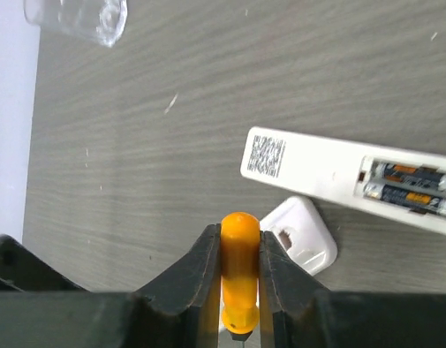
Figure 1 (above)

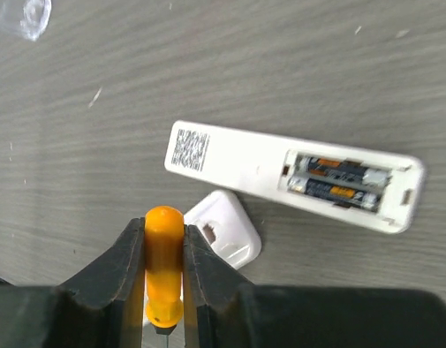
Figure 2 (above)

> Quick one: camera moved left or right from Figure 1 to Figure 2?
Right.
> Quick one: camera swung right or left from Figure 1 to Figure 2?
Right.
